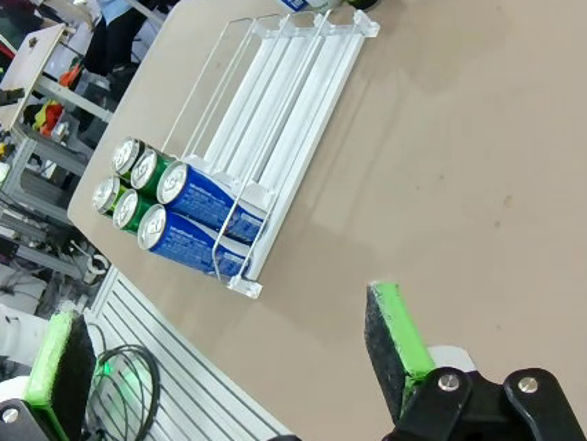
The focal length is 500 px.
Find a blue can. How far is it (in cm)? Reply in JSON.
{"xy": [190, 195], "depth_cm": 53.0}
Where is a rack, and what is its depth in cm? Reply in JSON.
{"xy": [258, 128], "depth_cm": 70.5}
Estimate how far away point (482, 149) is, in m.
0.45
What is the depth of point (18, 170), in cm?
237.0
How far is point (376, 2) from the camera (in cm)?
64.9
